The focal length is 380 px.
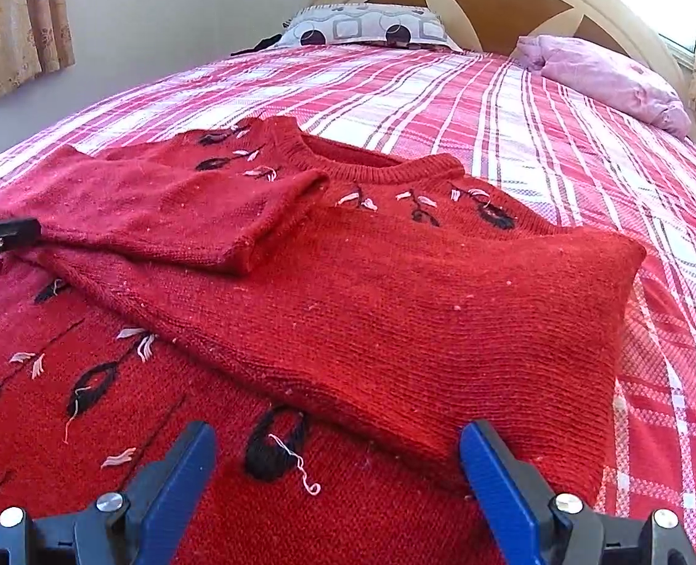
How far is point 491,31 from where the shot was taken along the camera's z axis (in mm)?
1225

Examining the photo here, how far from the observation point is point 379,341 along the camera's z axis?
0.453 ft

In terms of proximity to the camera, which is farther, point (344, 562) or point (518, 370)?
point (518, 370)

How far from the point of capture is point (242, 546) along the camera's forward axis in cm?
8.6

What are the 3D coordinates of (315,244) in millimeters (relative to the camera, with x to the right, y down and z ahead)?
(-16, -19, 187)

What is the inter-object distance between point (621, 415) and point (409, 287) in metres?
0.11

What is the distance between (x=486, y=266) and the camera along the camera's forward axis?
0.546 ft

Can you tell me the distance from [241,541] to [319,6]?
1.51 meters

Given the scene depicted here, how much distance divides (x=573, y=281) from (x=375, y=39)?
3.999 feet

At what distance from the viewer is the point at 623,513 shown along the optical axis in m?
0.09

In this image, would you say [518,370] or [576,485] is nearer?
[576,485]

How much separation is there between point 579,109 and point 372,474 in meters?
0.80

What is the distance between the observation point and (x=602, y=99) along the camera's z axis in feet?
2.64

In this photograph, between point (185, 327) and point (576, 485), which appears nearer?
point (576, 485)

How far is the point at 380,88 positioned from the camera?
0.54m

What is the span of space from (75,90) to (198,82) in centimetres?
102.2

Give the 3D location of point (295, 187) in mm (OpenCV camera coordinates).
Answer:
(-29, -54, 209)

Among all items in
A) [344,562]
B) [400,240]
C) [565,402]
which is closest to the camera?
[344,562]

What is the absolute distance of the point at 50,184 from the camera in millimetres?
222

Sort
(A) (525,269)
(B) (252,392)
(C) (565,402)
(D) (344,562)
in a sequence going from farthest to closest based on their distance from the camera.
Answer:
(A) (525,269) > (B) (252,392) > (C) (565,402) > (D) (344,562)

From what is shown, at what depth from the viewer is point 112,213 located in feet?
0.66

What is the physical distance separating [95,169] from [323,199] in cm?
18.2

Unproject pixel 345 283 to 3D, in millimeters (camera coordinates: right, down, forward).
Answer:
(-1, 0, 164)
